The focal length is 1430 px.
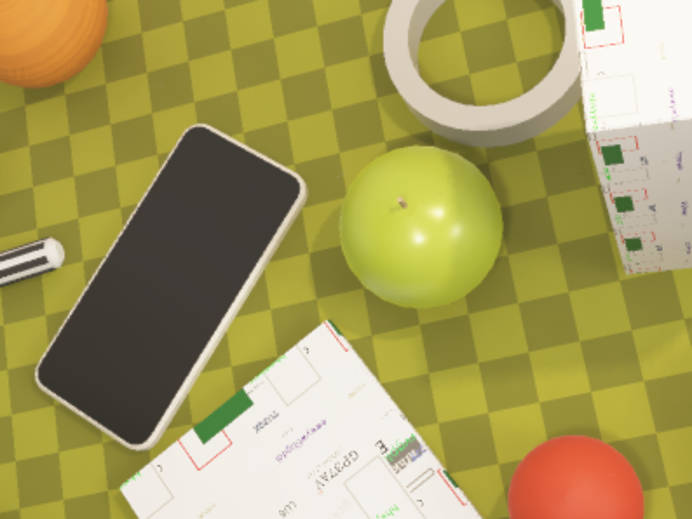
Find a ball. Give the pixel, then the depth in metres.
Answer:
(576, 504), 0.583 metres

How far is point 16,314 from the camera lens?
2.400 feet

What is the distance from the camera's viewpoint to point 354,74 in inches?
28.27

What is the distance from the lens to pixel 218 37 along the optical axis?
74.3 cm

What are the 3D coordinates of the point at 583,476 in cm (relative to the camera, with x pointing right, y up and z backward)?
(9.6, -8.8, -58.7)

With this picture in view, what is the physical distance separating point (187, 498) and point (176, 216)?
0.14 meters

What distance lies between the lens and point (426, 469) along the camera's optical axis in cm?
64.8

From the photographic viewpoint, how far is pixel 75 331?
711mm

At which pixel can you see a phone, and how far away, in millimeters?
(171, 286), 705 millimeters

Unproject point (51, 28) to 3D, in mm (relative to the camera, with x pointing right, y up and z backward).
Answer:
(-146, 115, -701)

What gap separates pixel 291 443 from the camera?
667 millimetres

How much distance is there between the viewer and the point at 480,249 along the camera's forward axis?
0.63 metres

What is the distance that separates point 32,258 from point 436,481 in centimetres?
23.5

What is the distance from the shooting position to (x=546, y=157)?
2.238 feet
